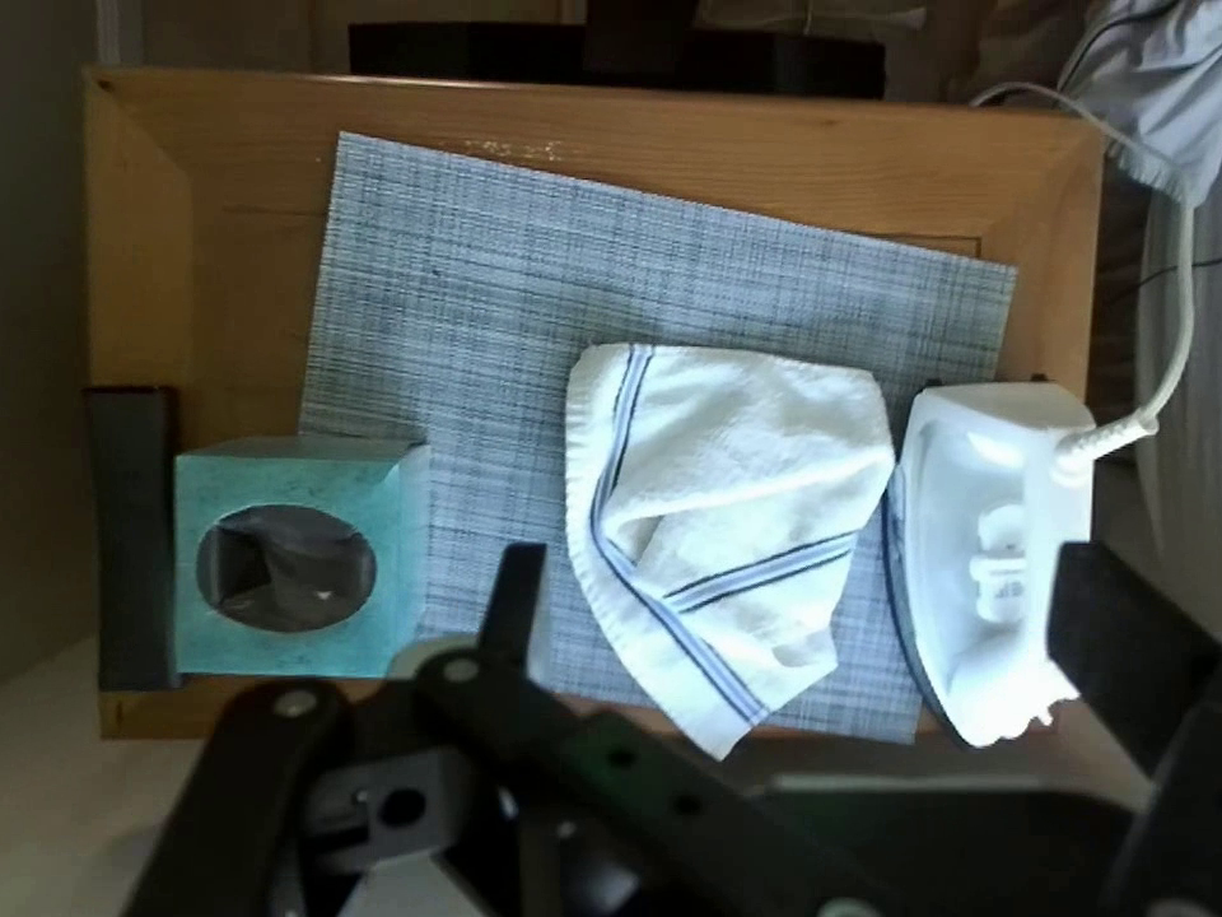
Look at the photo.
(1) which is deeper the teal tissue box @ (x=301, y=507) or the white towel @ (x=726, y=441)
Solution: the white towel
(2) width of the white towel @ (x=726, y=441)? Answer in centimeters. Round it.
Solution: about 18 cm
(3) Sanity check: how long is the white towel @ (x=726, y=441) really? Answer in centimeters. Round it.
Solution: about 27 cm
